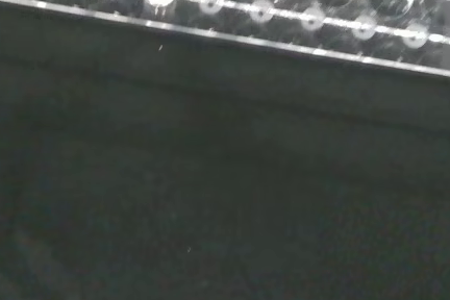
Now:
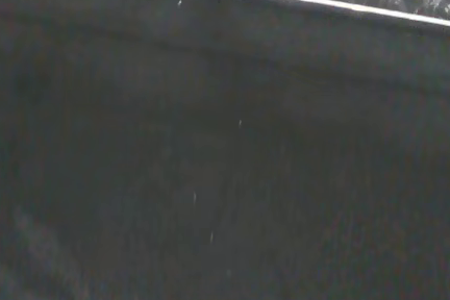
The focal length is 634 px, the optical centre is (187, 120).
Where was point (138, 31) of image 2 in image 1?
[124, 72]
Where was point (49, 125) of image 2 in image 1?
[46, 154]
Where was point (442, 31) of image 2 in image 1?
[389, 71]
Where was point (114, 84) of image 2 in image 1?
[103, 118]
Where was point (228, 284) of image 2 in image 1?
[204, 293]
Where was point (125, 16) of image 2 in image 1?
[113, 59]
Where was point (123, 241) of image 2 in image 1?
[111, 255]
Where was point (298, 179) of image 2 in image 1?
[265, 200]
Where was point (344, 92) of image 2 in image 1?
[304, 124]
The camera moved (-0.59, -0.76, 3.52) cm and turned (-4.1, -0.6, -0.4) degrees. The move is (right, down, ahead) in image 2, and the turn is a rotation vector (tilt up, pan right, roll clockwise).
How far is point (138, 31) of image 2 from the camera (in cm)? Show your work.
Same point in image 1: (124, 72)
Lens distortion: small
Without the rotation = (124, 72) rotated by (4.1, 0.6, 0.4) degrees = (131, 26)
Disparity in x = 131 − 138 = -7 px, too small to triangulate
Estimated depth ≈ 25.3 cm
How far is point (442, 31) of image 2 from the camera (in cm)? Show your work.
Same point in image 1: (389, 71)
Lens distortion: small
Without the rotation = (389, 71) rotated by (4.1, 0.6, 0.4) degrees = (399, 26)
Disparity in x = 399 − 442 = -43 px
Pixels from centre = 399 − 187 = 212 px
Depth = (focal length × move right − pixels from centre × move ahead) ÷ disparity = (634 × (-0.59) − 212 × 3.52) ÷ (-43) = (-374.06 − 746.24) ÷ (-43) = -1120.3 ÷ (-43) = 26.1 cm
